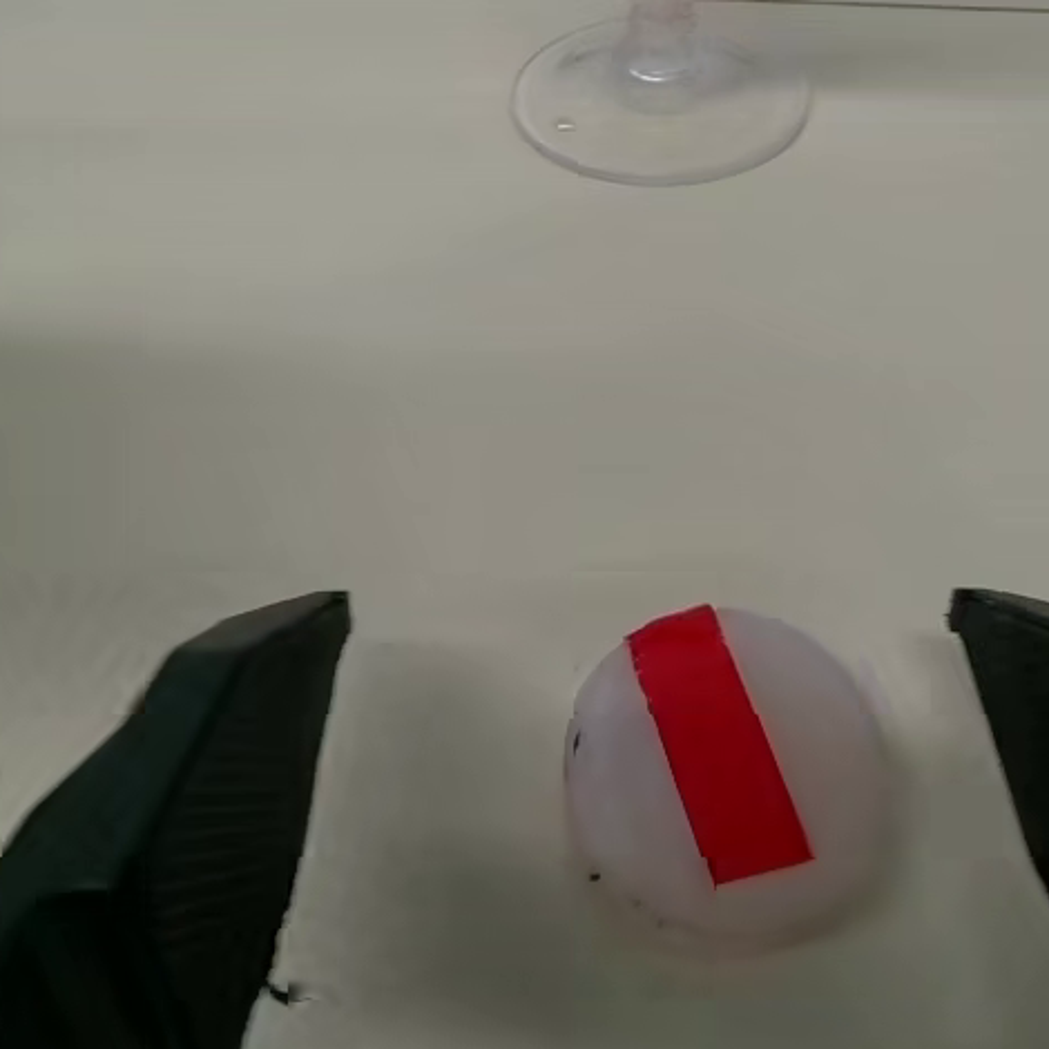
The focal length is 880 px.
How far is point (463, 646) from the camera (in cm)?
11.3
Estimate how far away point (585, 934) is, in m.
0.091
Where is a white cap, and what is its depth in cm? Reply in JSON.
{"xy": [728, 773], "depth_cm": 8.6}
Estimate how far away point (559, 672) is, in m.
0.111
